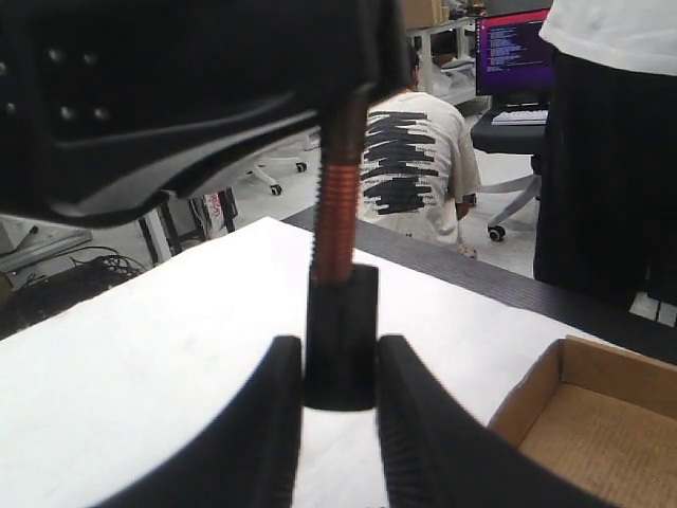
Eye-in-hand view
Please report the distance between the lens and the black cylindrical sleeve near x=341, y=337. Maybe 0.113 metres.
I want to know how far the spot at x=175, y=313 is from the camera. It's roughly 0.589 metres from the lens.
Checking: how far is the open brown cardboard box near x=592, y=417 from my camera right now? Its depth is about 0.376 metres.
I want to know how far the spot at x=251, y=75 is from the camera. Around 0.100 metres.
